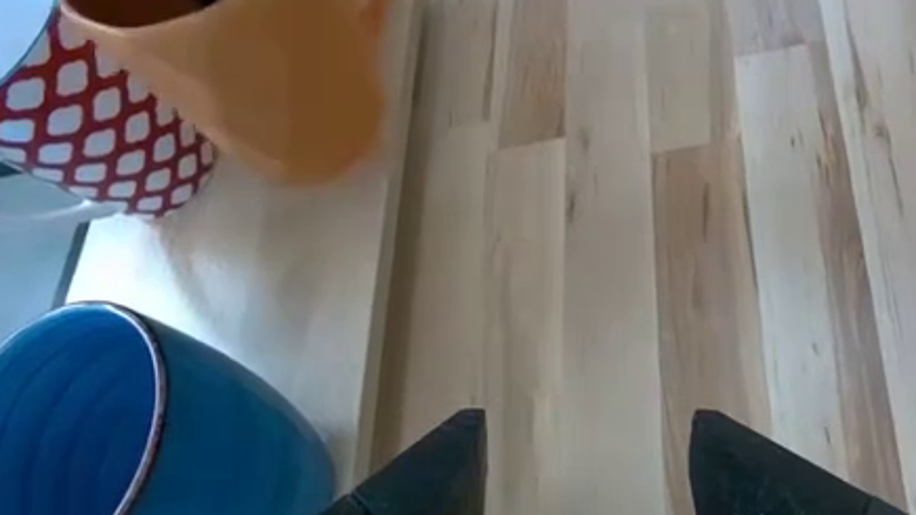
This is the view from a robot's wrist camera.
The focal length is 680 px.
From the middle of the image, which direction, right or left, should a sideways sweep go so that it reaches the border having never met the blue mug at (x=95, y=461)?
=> right
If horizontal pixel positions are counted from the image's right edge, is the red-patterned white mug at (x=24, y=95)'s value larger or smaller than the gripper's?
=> larger
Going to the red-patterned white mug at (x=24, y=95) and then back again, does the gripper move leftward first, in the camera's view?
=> yes
